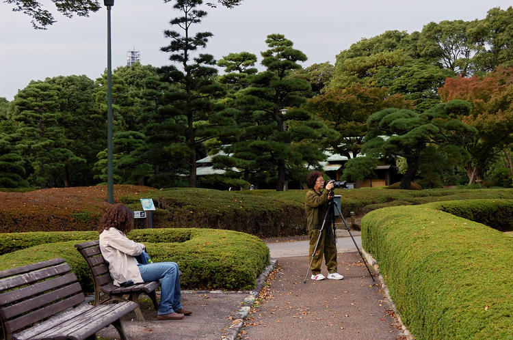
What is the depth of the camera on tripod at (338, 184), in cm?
757.4
